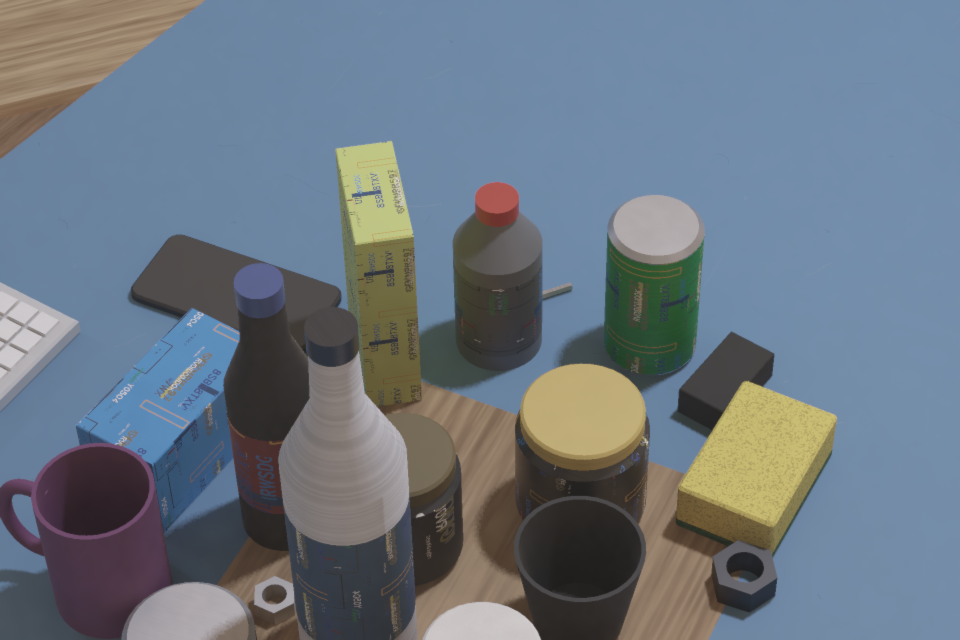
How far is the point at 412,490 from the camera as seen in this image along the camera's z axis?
5.020 ft

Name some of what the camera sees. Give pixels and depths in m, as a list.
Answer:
- nut (270, 591): 1.592 m
- bottle (498, 282): 1.659 m

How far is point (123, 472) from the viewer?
156.3cm

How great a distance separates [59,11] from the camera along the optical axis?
2682 millimetres

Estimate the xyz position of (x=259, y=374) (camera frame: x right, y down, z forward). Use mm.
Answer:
(-137, 34, 1506)

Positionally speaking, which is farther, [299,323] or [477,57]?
[477,57]

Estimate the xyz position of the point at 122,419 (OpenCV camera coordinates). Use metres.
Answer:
(-0.236, 0.066, 1.607)

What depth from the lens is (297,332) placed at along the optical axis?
1744mm

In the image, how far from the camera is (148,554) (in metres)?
1.538

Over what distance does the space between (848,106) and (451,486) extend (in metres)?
0.543

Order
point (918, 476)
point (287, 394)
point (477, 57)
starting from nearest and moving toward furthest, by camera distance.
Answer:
point (287, 394)
point (918, 476)
point (477, 57)

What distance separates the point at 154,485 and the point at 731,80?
2.107 ft

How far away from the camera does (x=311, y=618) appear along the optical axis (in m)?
1.508

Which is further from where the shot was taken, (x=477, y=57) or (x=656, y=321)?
(x=477, y=57)

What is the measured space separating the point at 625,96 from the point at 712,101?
0.225 feet

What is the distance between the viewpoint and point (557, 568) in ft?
5.195

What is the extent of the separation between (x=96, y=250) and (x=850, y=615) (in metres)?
0.626

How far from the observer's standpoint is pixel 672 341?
1.694m
